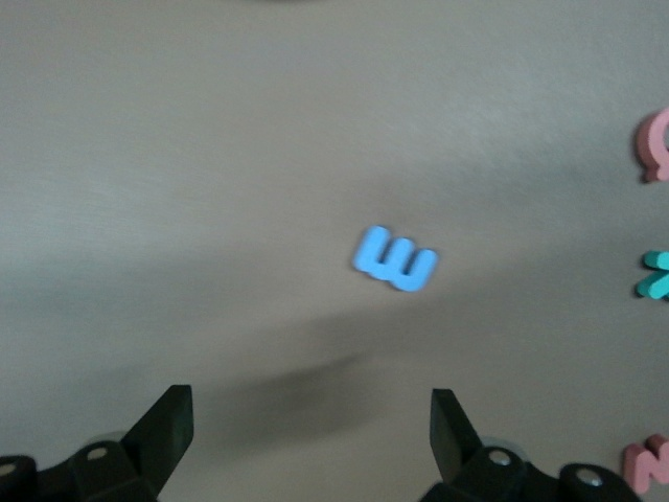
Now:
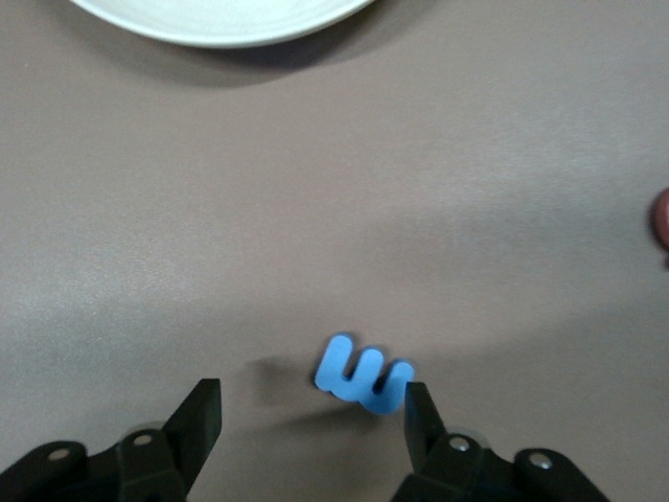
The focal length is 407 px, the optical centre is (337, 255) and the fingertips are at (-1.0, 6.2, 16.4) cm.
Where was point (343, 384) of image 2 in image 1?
[376, 266]
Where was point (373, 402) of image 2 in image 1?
[403, 280]
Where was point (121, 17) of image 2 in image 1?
out of view
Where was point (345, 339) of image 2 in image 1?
[379, 228]
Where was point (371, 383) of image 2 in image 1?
[401, 266]
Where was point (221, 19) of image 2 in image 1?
out of view
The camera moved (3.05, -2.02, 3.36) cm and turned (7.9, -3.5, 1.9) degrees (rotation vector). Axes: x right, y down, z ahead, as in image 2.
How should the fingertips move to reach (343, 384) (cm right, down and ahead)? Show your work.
Match in image 1: (376, 266)
Lens distortion: small
Corrected for the turn = (376, 266) rotated by (-7.9, 3.5, -1.9) degrees = (403, 321)
Shift in y = 321 - 384 = -63 px
Pixels from centre = 321 - 255 = 66 px
Depth = (focal length * move down - pixels from centre * move ahead) / shift = (407 * (-2.02) - 66 * 3.36) / (-63) = (-822.14 - 221.76) / (-63) = -1043.9 / (-63) = 16.6 cm
Right of the camera = (x - centre x) * depth / focal length = (343 - 337) * 16.6 / 407 = 0.2 cm
Down from the camera = (y - centre y) * depth / focal length = (384 - 255) * 16.6 / 407 = 5.3 cm
Offset = (right, down, depth) - fingertips = (0.2, 5.3, 16.6) - (-1.0, 6.2, 16.4) = (1.2, -0.9, 0.2) cm
Between the fingers? yes
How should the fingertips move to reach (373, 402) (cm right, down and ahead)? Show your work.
Match in image 1: (403, 280)
Lens distortion: small
Corrected for the turn = (403, 280) rotated by (-7.9, 3.5, -1.9) degrees = (432, 335)
Shift in y = 335 - 402 = -67 px
Pixels from centre = 335 - 255 = 80 px
Depth = (focal length * move down - pixels from centre * move ahead) / shift = (407 * (-2.02) - 80 * 3.36) / (-67) = (-822.14 - 268.8) / (-67) = -1090.94 / (-67) = 16.3 cm
Right of the camera = (x - centre x) * depth / focal length = (373 - 337) * 16.3 / 407 = 1.4 cm
Down from the camera = (y - centre y) * depth / focal length = (402 - 255) * 16.3 / 407 = 5.9 cm
Offset = (right, down, depth) - fingertips = (1.4, 5.9, 16.3) - (-1.0, 6.2, 16.4) = (2.4, -0.3, -0.1) cm
Between the fingers? maybe
